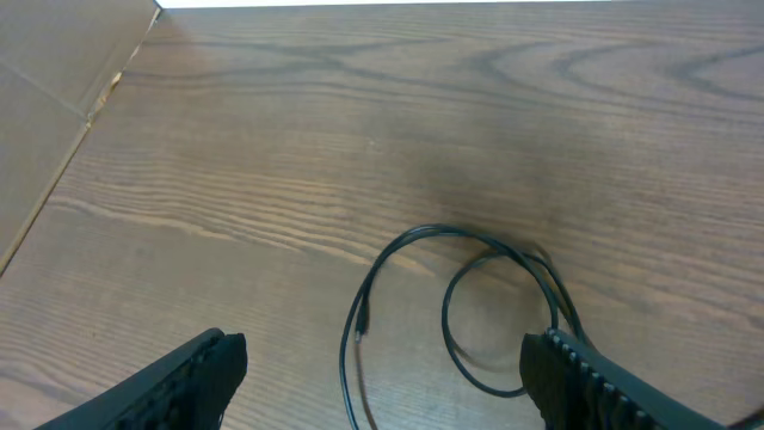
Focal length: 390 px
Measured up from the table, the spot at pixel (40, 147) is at 37 millimetres.
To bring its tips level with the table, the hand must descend 252 millimetres.
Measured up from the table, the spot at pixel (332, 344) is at 0 millimetres.
